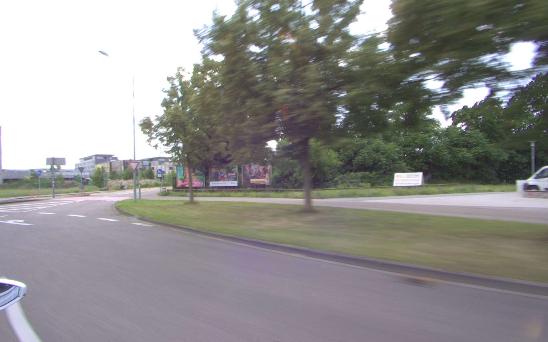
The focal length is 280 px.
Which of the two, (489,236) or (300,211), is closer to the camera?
(489,236)

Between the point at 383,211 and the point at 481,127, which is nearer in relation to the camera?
the point at 383,211

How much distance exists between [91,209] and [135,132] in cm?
744

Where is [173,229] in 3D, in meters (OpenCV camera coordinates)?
(-3.21, 1.63, 8.90)

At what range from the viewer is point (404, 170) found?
3608cm

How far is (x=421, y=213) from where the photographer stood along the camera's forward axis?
12429 mm

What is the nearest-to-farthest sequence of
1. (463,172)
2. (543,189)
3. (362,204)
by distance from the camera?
1. (362,204)
2. (543,189)
3. (463,172)

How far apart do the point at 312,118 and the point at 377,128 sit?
337 centimetres

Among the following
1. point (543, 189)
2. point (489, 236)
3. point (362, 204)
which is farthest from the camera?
point (543, 189)

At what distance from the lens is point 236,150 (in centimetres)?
1481

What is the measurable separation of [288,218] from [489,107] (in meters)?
7.74

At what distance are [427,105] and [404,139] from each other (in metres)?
43.1

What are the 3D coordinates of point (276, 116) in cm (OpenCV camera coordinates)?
(7, -198, 967)

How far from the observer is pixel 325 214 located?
12694 mm

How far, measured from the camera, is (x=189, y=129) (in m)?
16.3

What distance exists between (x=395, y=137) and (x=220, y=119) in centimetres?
3531

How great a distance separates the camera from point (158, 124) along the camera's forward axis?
1872cm

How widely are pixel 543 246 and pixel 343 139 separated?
552cm

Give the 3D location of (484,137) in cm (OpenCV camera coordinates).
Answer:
(2950, -522, 3935)

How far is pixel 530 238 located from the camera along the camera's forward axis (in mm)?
7412

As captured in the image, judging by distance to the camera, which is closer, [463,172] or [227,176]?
[227,176]

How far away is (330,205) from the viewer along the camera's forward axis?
15.8 m

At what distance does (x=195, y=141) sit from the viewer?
16.2 m
